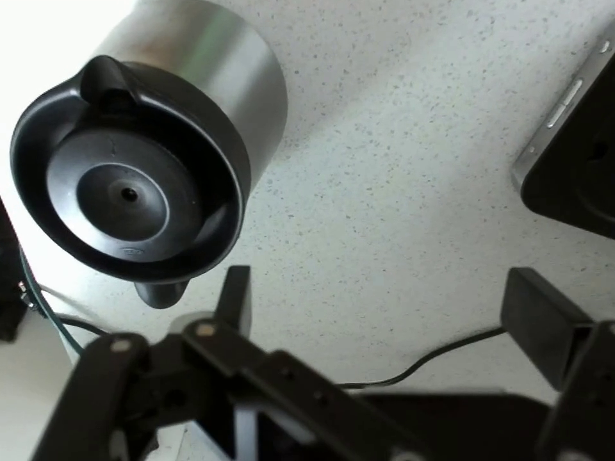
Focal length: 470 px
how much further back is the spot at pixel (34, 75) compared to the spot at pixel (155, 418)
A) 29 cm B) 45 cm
A) 29 cm
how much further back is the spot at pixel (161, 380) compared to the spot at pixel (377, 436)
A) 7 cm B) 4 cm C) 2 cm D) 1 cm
B) 4 cm
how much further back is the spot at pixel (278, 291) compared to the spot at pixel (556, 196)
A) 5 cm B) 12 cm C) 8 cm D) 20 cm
B) 12 cm
